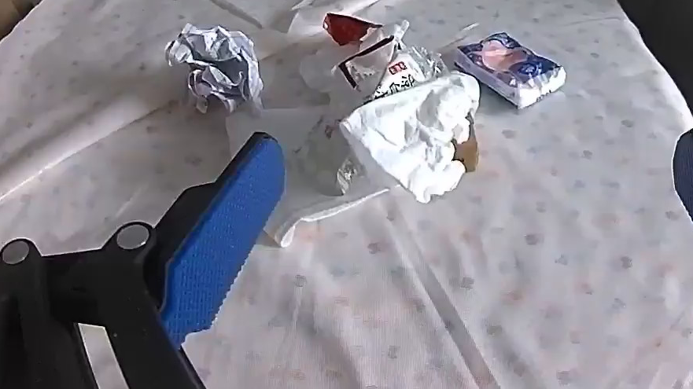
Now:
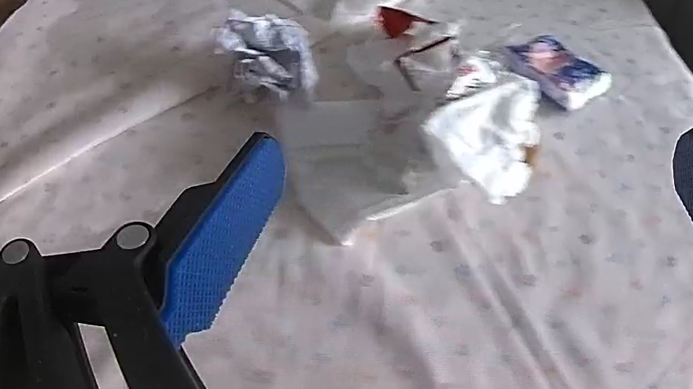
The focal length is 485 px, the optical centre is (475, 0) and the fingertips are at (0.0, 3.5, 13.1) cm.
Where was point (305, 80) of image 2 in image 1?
[253, 88]
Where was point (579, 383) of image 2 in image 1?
out of view
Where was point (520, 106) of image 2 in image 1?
[451, 102]
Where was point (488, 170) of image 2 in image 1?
[411, 168]
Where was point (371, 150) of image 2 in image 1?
[311, 154]
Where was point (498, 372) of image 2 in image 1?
[429, 377]
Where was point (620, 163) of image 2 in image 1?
[575, 159]
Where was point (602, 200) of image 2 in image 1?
[553, 198]
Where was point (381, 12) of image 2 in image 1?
[328, 19]
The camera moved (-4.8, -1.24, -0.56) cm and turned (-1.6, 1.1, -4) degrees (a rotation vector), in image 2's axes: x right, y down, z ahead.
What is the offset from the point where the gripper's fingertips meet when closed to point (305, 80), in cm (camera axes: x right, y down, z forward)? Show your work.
Same point in image 1: (253, 88)
Lens distortion: too large to triangulate
Depth by eye ≈ 30.2 cm
Right of the camera ≈ -11.2 cm
Down from the camera ≈ 5.3 cm
From the fingertips = (right, down, depth) − fingertips = (-11.2, 5.3, 30.2) − (0.0, 3.5, 13.1) = (-11.2, 1.8, 17.1) cm
Would the fingertips close on that exact spot? no
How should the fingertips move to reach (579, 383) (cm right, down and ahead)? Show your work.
Same point in image 1: out of view, so can't triangulate
Depth by eye ≈ 17.8 cm
Right of the camera ≈ 5.1 cm
Down from the camera ≈ 18.8 cm
From the fingertips = (right, down, depth) − fingertips = (5.1, 18.8, 17.8) − (0.0, 3.5, 13.1) = (5.1, 15.3, 4.7) cm
Would the fingertips close on that exact spot? no
